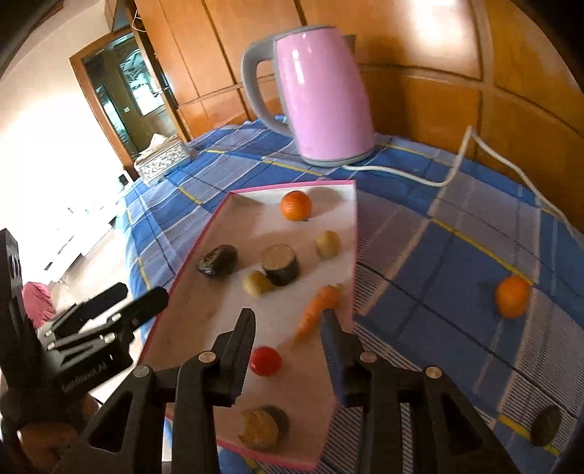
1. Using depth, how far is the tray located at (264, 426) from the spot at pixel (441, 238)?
9.9 in
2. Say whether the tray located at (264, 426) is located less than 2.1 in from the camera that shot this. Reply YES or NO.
NO
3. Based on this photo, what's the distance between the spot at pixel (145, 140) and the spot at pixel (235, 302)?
180.5 in
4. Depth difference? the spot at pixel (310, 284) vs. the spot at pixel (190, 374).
6.0 in
